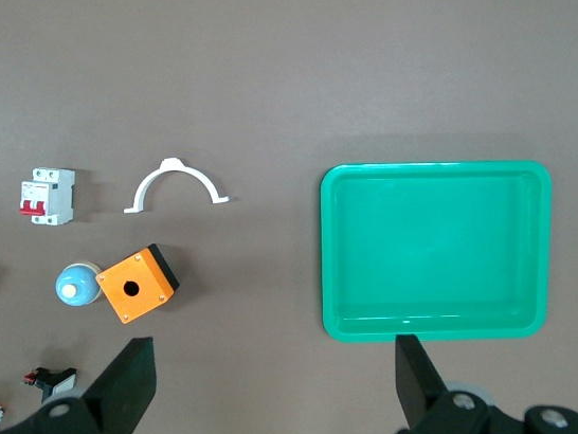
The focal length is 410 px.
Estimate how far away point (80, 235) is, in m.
0.611
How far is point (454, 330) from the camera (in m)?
0.602
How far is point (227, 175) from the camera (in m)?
0.603
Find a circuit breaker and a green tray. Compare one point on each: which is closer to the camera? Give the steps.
Circuit breaker: pixel (47, 200), depth ≈ 54.1 cm
Green tray: pixel (434, 248), depth ≈ 61.5 cm
Compare the depths: 54.1 < 61.5
Closer to the camera: circuit breaker
